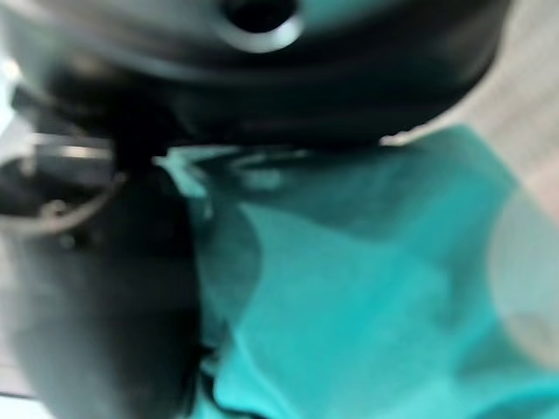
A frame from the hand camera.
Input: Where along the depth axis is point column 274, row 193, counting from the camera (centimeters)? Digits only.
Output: 8.6
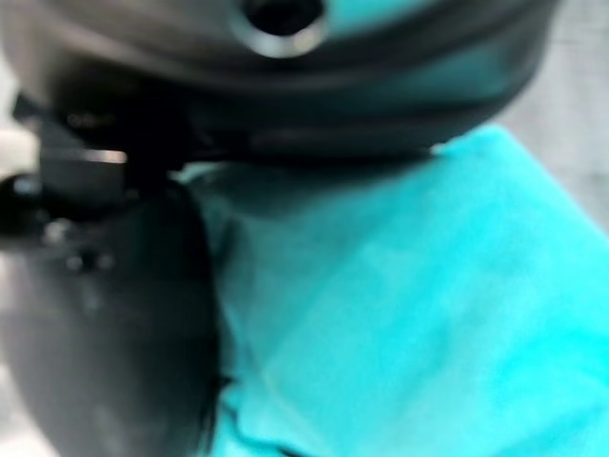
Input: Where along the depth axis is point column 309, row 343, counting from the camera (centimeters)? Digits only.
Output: 8.8
